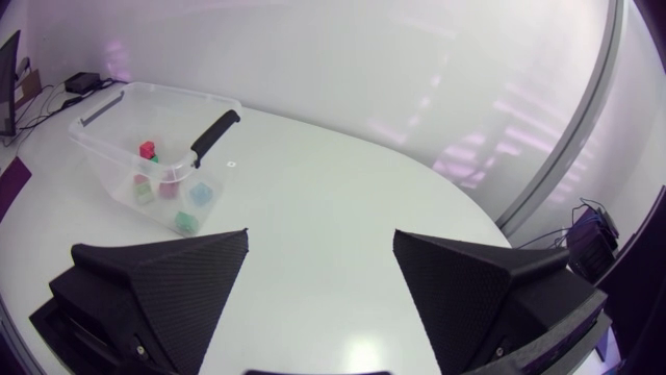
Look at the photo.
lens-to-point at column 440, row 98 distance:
60 centimeters
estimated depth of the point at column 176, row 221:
32 centimeters
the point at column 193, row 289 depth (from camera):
6 centimeters
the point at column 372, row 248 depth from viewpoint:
42 centimeters
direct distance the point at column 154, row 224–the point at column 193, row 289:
38 centimeters
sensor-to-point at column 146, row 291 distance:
4 centimeters
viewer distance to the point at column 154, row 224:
33 centimeters
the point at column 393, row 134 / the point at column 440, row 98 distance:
19 centimeters
